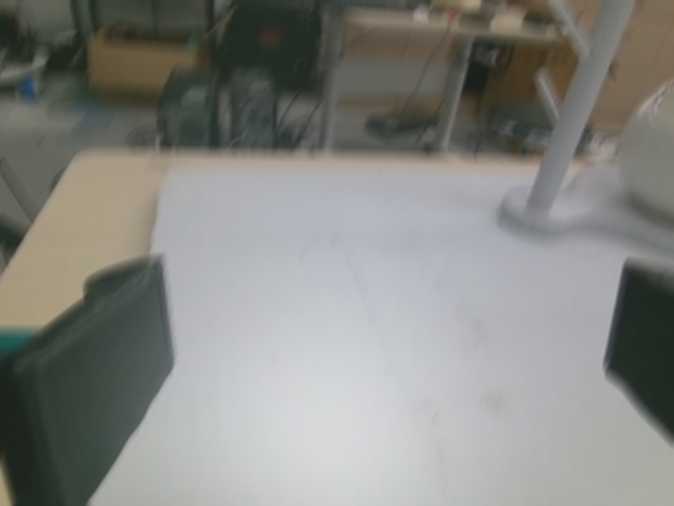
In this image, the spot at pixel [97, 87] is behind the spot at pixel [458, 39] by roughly 42.7cm.
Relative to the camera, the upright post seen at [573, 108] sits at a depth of 32.5cm.
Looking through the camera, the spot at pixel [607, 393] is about 23.8cm away.
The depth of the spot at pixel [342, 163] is 48.3cm.
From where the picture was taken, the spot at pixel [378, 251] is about 32.5cm away.
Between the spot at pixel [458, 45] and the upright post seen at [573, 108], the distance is 179.8cm.
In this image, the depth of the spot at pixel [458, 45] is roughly 191.3cm.
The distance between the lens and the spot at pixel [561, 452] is 20.7cm.
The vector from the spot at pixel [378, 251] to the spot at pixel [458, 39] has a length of 189.3cm.
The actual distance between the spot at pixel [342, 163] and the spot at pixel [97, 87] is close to 235.2cm.
